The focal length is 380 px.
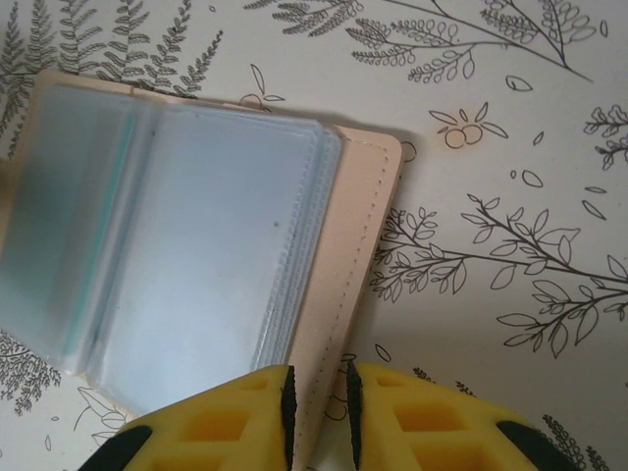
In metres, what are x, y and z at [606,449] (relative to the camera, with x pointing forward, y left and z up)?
(0.079, -0.060, -0.045)

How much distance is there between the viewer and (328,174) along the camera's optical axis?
10.2 centimetres

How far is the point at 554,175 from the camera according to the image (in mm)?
87

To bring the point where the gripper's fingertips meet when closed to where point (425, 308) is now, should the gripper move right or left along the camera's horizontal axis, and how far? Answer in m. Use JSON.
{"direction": "right", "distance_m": 0.026}

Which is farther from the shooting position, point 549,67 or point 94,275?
point 94,275

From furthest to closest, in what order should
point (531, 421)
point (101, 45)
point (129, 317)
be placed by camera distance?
point (101, 45) → point (129, 317) → point (531, 421)

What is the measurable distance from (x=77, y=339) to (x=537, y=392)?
5.58 inches

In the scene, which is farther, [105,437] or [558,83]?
[105,437]

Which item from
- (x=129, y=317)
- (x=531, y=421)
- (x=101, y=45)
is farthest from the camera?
(x=101, y=45)

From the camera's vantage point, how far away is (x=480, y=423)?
6.1cm

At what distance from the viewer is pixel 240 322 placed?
10.7 centimetres

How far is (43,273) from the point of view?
14.4cm

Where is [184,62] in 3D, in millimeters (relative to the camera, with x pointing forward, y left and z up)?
(133, 46, 60)

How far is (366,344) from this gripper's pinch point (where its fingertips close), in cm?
1.5

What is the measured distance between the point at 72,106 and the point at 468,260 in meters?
0.155

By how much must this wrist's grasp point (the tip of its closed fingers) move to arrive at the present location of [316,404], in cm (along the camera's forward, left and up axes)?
(0.7, 0.1, -0.9)

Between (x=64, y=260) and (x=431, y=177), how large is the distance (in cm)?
13.1

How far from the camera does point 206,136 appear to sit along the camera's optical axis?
11.9 centimetres

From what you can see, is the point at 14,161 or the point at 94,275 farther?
the point at 14,161

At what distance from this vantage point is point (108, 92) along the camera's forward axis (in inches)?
5.58

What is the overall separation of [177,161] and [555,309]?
11.2cm

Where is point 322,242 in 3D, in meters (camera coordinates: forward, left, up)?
(0.104, -0.001, -0.002)

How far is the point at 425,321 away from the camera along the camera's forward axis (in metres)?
0.095

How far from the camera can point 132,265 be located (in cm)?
12.5

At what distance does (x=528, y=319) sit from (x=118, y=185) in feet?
0.418

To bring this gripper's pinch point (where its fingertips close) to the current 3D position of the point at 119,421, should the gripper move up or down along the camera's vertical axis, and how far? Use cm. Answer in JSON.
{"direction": "down", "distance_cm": 2.8}

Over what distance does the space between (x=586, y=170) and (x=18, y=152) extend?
206mm
